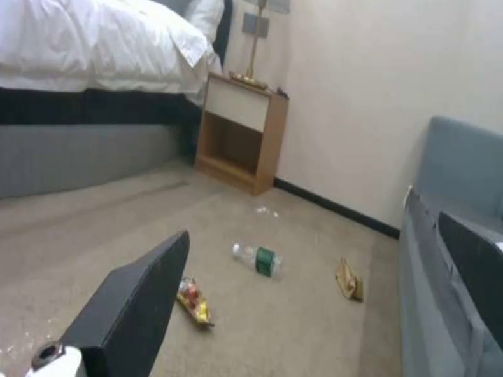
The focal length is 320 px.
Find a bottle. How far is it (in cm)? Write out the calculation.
Pixel: (259, 258)
Opposite edges: (233, 245), (279, 269)
Size in the image = √((279 − 233)² + (269 − 245)²) = 52 px
True size ≈ 17.4 cm
Depth = focal length × true size ÷ size in the image = 320 × 17.4 ÷ 52 = 107.1 cm
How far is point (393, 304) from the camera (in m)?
1.180
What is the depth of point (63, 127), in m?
1.083
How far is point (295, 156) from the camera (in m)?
2.006
